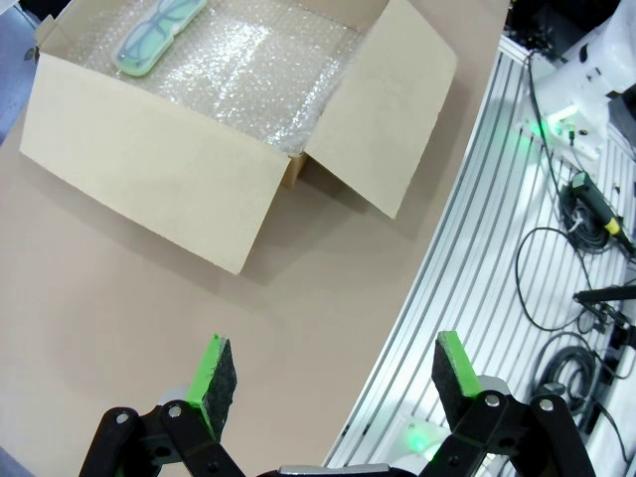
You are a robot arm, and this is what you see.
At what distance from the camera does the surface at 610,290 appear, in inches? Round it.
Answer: 18 in
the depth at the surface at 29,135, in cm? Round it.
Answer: 33 cm
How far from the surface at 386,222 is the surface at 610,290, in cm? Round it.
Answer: 43 cm
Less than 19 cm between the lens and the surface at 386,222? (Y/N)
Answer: N
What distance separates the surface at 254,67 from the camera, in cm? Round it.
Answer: 41 cm
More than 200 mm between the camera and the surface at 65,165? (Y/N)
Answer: Y
